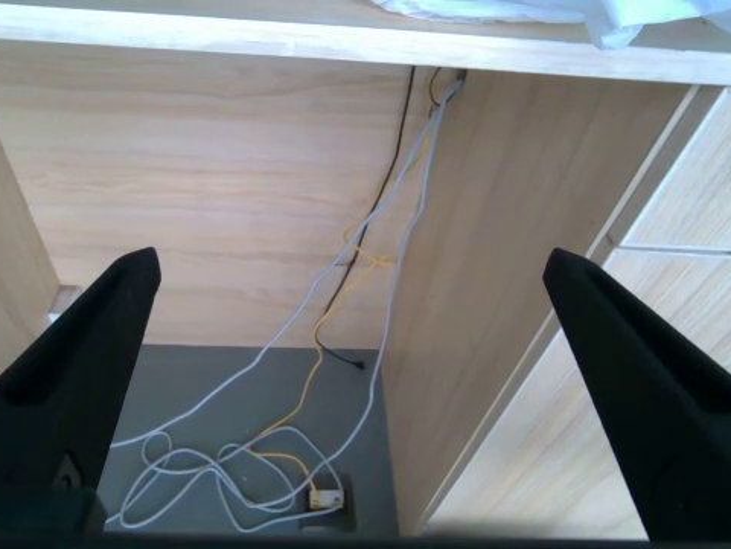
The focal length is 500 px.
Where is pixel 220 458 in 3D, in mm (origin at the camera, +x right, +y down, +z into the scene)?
(-310, 392, 1052)

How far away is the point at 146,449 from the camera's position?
1044 mm

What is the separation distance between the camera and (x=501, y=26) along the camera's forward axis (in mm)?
292

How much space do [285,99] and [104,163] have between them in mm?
346

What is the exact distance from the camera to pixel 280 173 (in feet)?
2.979

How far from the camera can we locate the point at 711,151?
35.8cm

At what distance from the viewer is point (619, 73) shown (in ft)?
1.027

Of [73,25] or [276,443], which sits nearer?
[73,25]

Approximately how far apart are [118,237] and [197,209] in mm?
183

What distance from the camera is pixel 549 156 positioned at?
52.3 centimetres

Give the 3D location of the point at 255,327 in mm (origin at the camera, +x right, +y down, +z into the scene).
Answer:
(-264, 127, 1189)

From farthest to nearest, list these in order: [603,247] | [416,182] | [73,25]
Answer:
[416,182]
[603,247]
[73,25]

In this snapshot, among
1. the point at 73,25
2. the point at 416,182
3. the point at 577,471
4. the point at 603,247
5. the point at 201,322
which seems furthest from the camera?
the point at 201,322

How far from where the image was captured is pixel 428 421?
2.796 ft

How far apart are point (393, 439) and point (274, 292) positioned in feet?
1.339

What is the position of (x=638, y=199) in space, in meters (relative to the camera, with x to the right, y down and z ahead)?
(0.199, -0.055, 0.395)

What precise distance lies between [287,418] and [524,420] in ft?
2.141

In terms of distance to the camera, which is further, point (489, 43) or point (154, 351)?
point (154, 351)

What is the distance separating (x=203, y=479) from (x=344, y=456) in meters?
0.300

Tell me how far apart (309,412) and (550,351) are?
742 millimetres

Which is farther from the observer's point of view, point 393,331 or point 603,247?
point 393,331

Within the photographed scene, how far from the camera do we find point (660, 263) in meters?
0.430

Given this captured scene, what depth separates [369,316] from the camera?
1185mm
